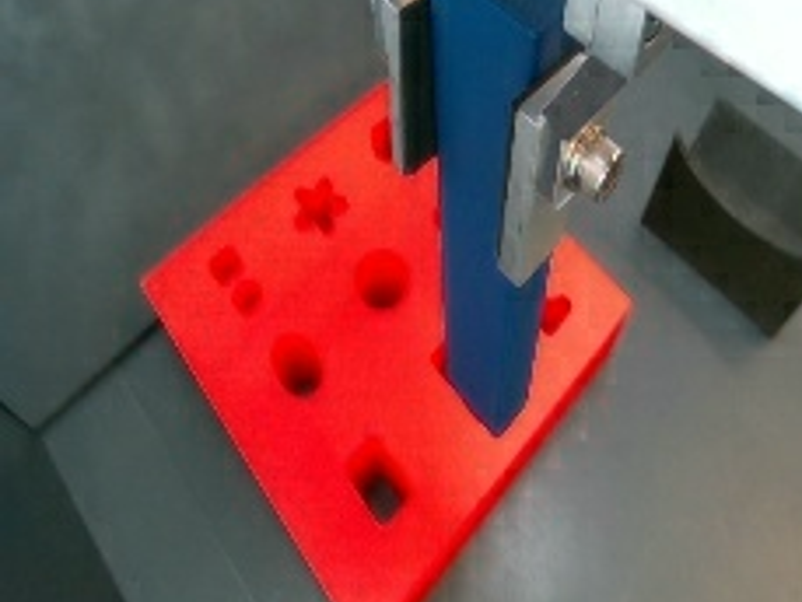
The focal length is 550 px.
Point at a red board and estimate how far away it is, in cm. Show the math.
Location: (306, 313)
Edges: (202, 231), (509, 480)
Size in the image = √((509 - 202)² + (480 - 231)²) = 395 px
Actual size ≈ 23.8 cm
Depth = focal length · actual size / size in the image = 550 · 23.8 / 395 = 33.1 cm
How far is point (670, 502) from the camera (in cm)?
35.8
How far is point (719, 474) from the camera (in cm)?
36.7
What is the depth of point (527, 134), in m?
0.111
